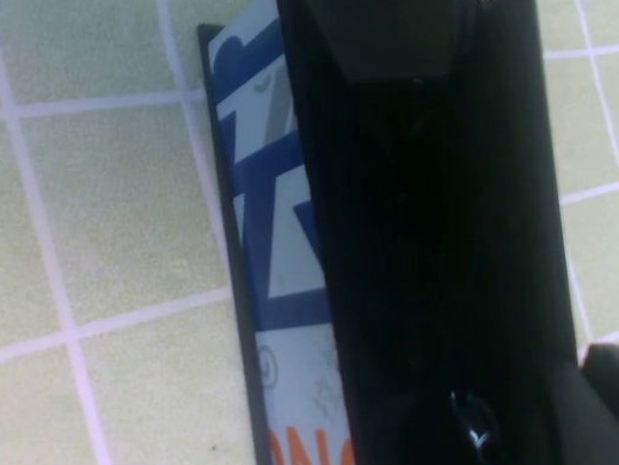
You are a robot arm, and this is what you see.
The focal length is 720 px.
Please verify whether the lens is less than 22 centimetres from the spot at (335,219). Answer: yes
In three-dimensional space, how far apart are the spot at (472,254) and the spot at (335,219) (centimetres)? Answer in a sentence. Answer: The spot at (472,254) and the spot at (335,219) sit about 2.7 centimetres from each other.
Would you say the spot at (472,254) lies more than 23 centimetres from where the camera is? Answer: no
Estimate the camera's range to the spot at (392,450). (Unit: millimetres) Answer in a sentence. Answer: Seen from the camera, the spot at (392,450) lies at a depth of 128 millimetres.
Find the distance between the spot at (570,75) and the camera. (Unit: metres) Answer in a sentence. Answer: The spot at (570,75) has a depth from the camera of 0.249 metres.
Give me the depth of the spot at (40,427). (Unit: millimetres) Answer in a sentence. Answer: From the lens, the spot at (40,427) is about 144 millimetres away.
